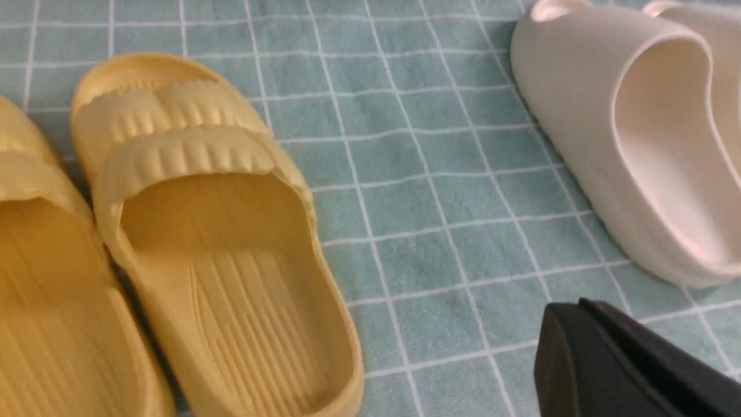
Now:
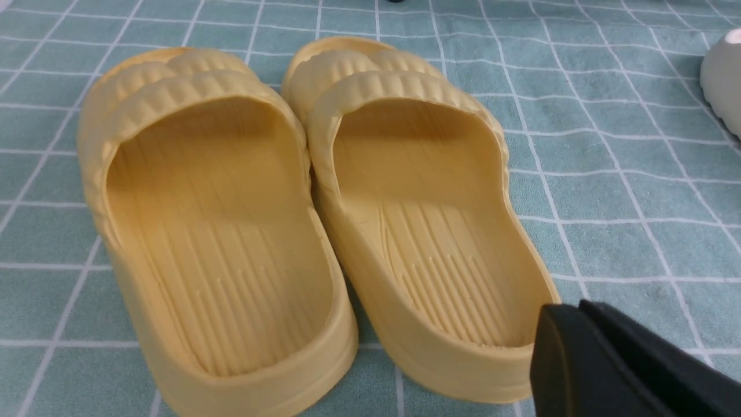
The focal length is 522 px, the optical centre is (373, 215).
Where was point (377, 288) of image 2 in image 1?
[187, 369]
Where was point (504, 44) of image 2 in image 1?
[321, 27]
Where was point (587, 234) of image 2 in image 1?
[397, 250]
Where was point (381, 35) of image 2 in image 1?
[186, 23]
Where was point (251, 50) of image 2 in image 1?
[32, 62]
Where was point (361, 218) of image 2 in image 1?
[170, 284]
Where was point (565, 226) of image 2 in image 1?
[377, 243]
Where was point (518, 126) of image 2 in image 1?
[336, 131]
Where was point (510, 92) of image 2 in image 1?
[328, 90]
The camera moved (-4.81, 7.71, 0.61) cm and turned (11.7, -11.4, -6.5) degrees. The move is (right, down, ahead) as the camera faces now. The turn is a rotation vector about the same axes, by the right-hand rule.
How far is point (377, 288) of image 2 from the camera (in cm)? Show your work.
In image 1: (187, 369)
Lens distortion: small
Corrected for the turn = (187, 369) rotated by (-11.7, 11.4, 6.5) degrees = (265, 464)
Parallax in y = 464 − 288 = 176 px
Pixels from centre = 464 − 215 = 249 px
Depth = (focal length × move down − pixels from centre × move ahead) / parallax = (522 × 7.71 − 249 × 0.61) / 176 = (4024.62 − 151.89) / 176 = 3872.73 / 176 = 22.0 cm
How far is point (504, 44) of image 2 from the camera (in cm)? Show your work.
In image 1: (321, 27)
Lens distortion: small
Corrected for the turn = (321, 27) rotated by (-11.7, 11.4, 6.5) degrees = (440, 142)
Parallax in y = 142 − 44 = 98 px
Pixels from centre = 142 − 215 = -73 px
Depth = (focal length × move down − pixels from centre × move ahead) / parallax = (522 × 7.71 − (-73) × 0.61) / 98 = (4024.62 − (-44.53)) / 98 = 4069.15 / 98 = 41.5 cm
